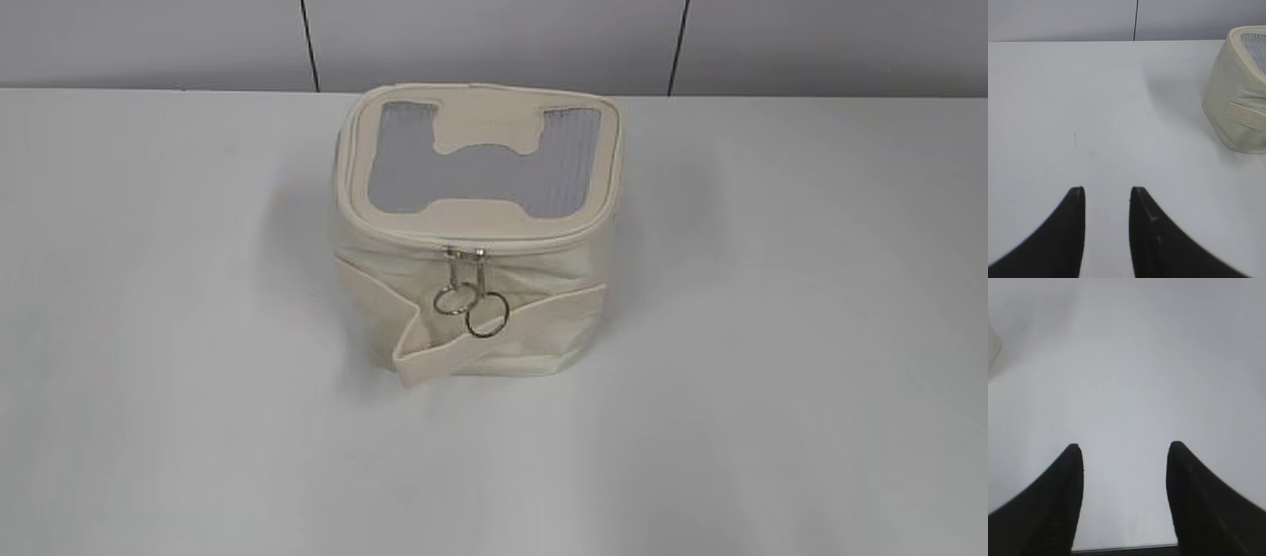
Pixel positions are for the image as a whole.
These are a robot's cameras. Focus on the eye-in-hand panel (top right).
L/R of the bag at pixel (1240, 101) w.r.t. gripper: right
